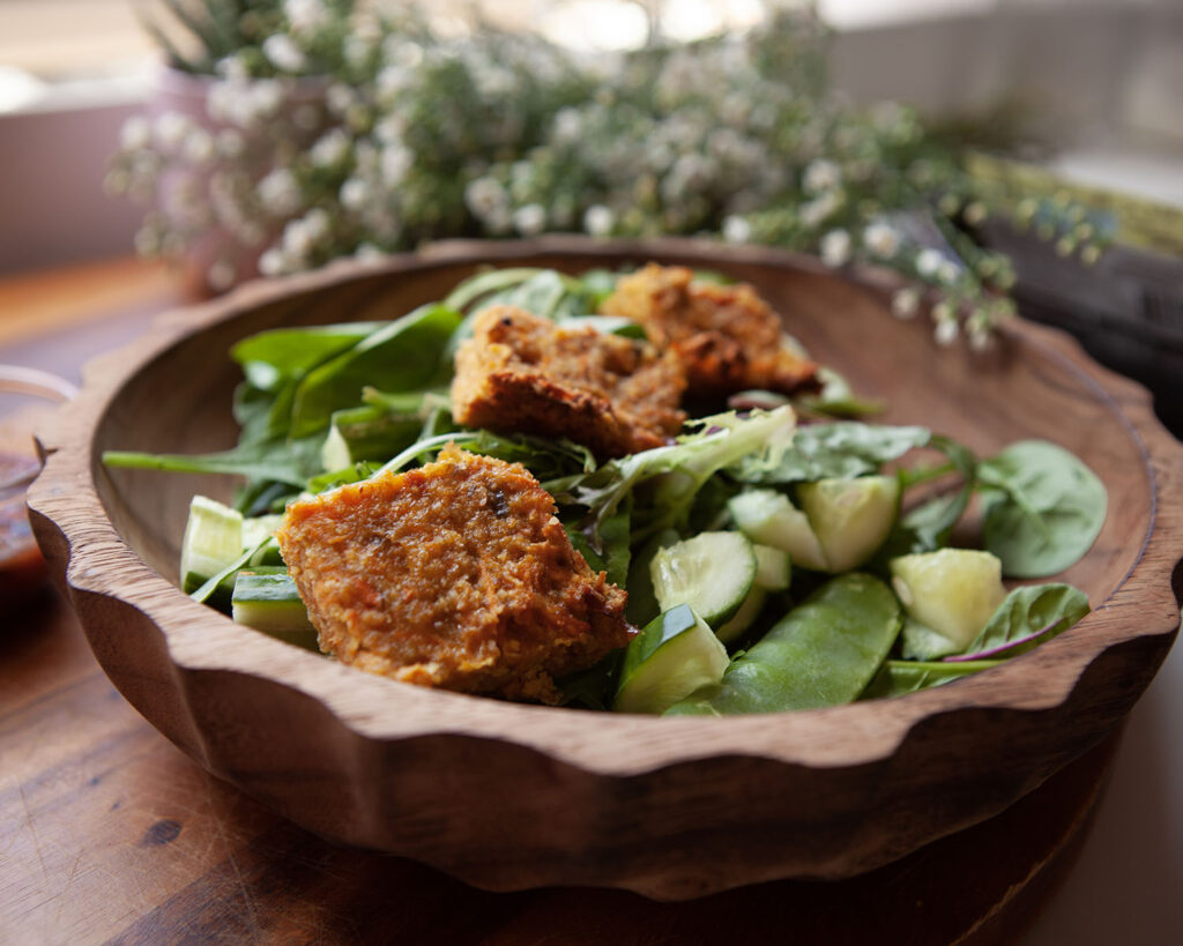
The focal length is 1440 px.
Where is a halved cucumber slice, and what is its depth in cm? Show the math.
Location: (949, 593)
Edges: (892, 586), (1003, 598)
Apparent size = √((1003 − 892)² + (598 − 586)²) = 112 px
Physical size ≈ 2.3 cm
Depth = focal length × physical size ÷ apparent size = 1440 × 2.3 ÷ 112 = 29.6 cm
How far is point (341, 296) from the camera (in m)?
0.38
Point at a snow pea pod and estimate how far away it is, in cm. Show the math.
Location: (808, 653)
Edges: (669, 714), (898, 603)
Apparent size = √((898 − 669)² + (714 − 603)²) = 254 px
Physical size ≈ 5.0 cm
Depth = focal length × physical size ÷ apparent size = 1440 × 5.0 ÷ 254 = 28.3 cm
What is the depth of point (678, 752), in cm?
21.6
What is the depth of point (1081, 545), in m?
0.32
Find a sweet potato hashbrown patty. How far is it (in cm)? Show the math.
Location: (449, 580)
Edges: (280, 530), (627, 630)
Apparent size = √((627 − 280)² + (630 − 530)²) = 361 px
Physical size ≈ 6.5 cm
Depth = focal length × physical size ÷ apparent size = 1440 × 6.5 ÷ 361 = 25.9 cm
